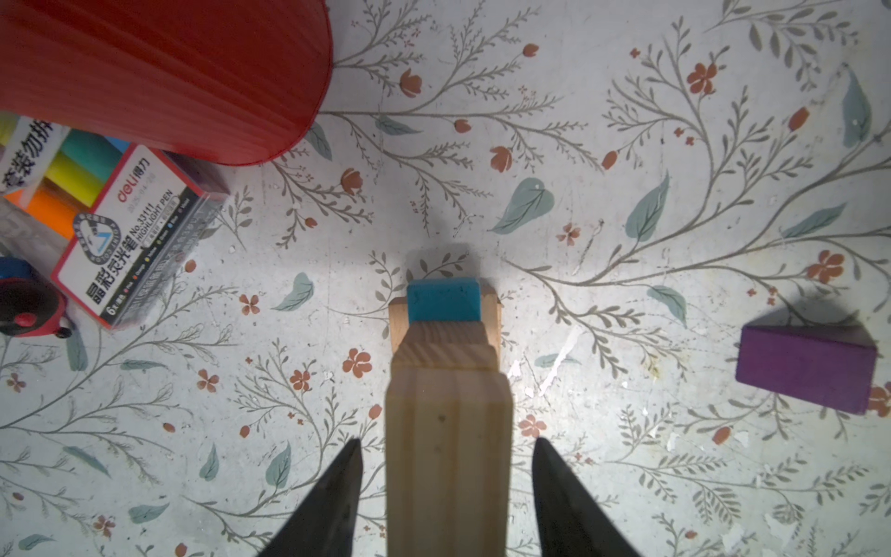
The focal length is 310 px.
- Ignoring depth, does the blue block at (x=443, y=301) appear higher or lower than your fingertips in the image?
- In the image, the blue block at (x=443, y=301) appears higher than the fingertips.
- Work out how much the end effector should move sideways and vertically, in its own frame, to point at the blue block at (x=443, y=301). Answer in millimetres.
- Shift 1 millimetre right and 25 millimetres up.
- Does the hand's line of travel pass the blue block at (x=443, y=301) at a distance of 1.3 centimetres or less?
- no
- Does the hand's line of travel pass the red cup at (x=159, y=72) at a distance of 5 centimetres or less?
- no
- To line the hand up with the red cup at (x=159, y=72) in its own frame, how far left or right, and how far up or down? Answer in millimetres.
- Move the gripper 80 millimetres left and 97 millimetres up.
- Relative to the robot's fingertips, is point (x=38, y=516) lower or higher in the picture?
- Point (x=38, y=516) is lower in the picture.
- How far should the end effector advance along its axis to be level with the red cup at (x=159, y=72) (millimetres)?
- Around 43 millimetres forward.
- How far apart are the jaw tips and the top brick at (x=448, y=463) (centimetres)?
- About 2.7 centimetres from the top brick at (x=448, y=463).
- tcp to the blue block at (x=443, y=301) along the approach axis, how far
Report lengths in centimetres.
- Around 4.6 centimetres forward.
